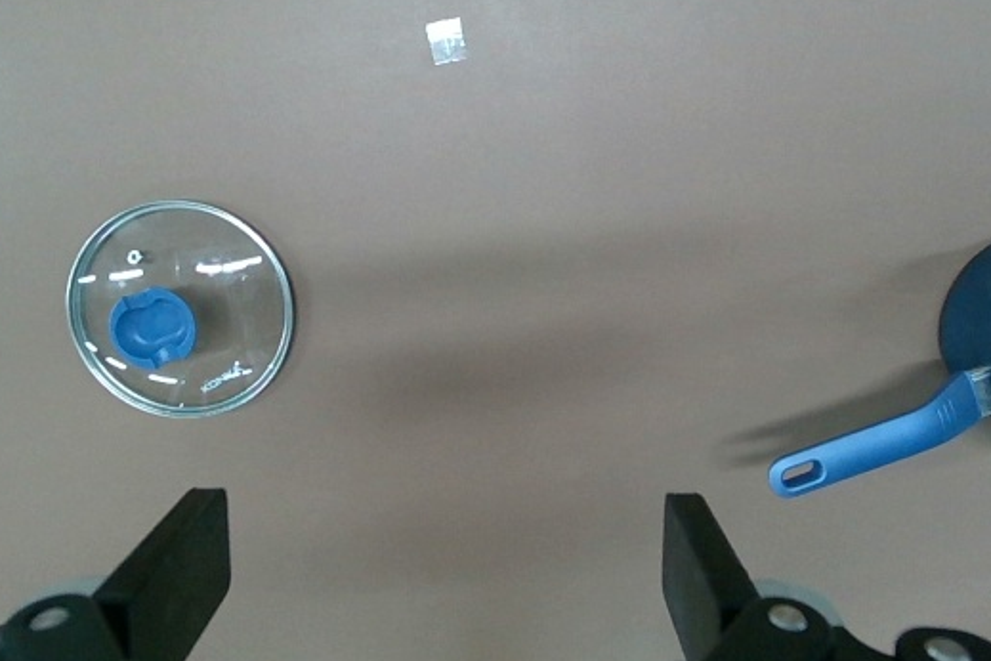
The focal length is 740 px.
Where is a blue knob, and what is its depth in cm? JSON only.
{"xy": [153, 329], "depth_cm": 51.8}
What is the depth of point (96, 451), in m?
0.588
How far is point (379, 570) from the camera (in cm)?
60.5
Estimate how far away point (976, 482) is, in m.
0.596
